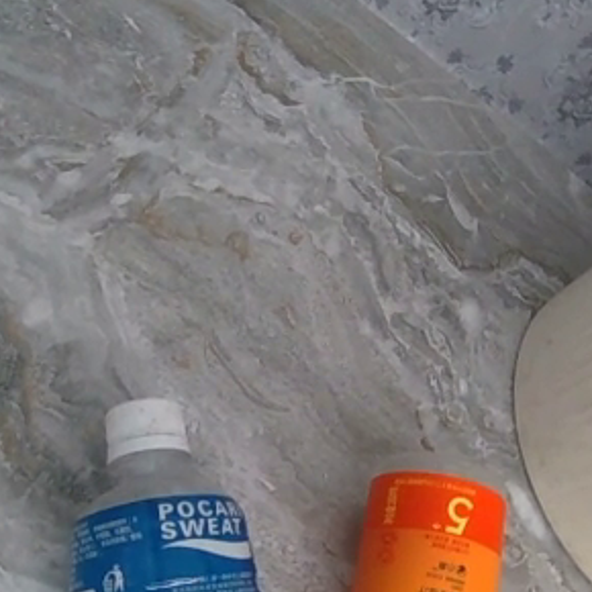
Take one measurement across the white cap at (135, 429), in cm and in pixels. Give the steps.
True size ~ 3.0 cm
Edge pixels: (107, 434), (185, 421)
Size in the image = sqrt((185 - 107)**2 + (434 - 421)**2) = 79 px
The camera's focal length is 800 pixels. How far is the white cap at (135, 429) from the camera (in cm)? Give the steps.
Depth = focal length * true size / size in the image = 800 * 3.0 / 79 = 30.4 cm
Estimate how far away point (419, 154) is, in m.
0.483
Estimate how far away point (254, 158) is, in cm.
42.7
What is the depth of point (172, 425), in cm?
29.9
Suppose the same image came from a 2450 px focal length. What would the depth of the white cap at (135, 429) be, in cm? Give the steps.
Depth = focal length * true size / size in the image = 2450 * 3.0 / 79 = 93.0 cm
